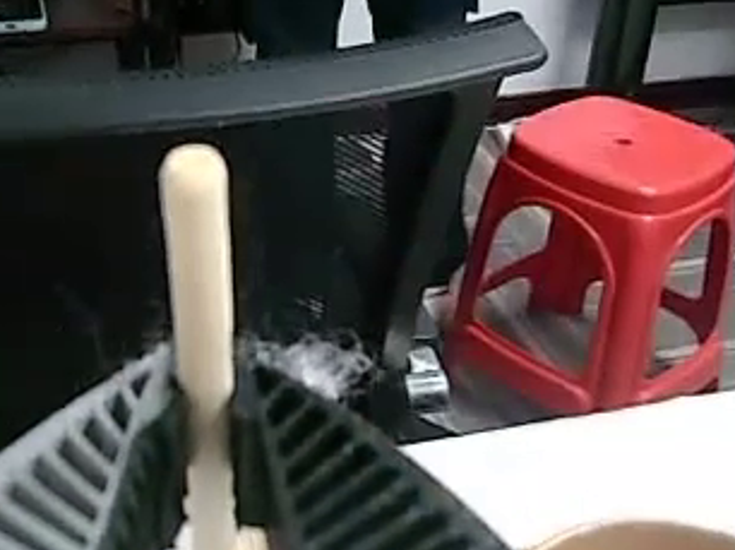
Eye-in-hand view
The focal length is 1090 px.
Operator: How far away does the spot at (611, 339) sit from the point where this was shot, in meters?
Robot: 1.482 m, roughly.
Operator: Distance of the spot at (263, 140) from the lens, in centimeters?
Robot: Looks like 57.0 cm.
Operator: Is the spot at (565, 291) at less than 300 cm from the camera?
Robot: yes
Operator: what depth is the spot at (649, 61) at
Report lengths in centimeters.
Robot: Its depth is about 256.6 cm.
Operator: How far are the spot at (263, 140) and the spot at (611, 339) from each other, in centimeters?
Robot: They're about 99.5 cm apart.
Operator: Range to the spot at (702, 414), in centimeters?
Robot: Maybe 51.5 cm.
